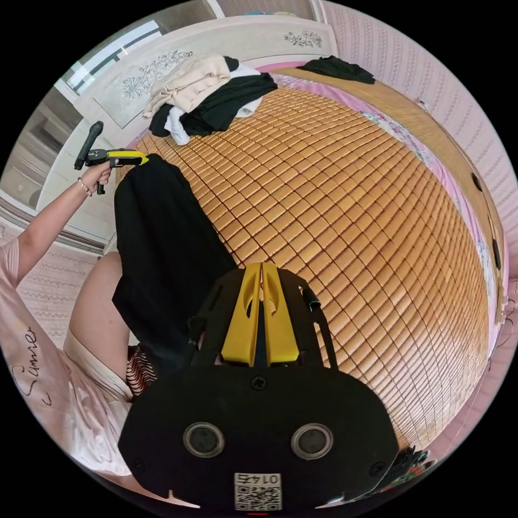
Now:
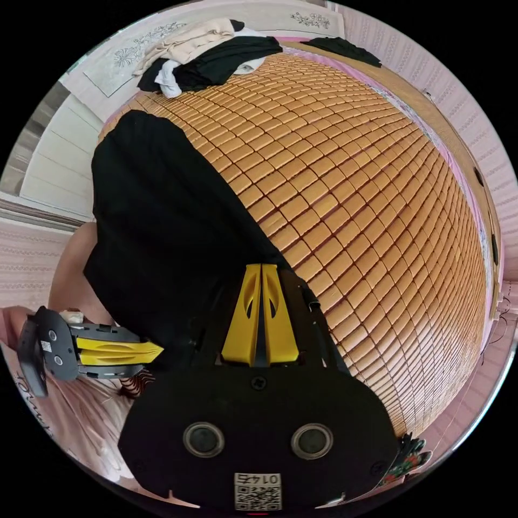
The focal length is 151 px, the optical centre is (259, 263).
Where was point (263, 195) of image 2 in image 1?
[259, 247]
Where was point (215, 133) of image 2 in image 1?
[220, 187]
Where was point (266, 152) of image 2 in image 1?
[262, 207]
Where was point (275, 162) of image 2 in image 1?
[269, 216]
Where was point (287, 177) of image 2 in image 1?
[278, 230]
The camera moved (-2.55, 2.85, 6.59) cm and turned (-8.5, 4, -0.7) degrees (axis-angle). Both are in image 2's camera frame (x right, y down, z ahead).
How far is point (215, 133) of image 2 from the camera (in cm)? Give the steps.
In image 1: (220, 187)
Lens distortion: too large to triangulate
Estimated depth ≈ 22.5 cm
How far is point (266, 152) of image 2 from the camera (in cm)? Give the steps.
In image 1: (262, 207)
Lens distortion: too large to triangulate
Estimated depth ≈ 22.1 cm
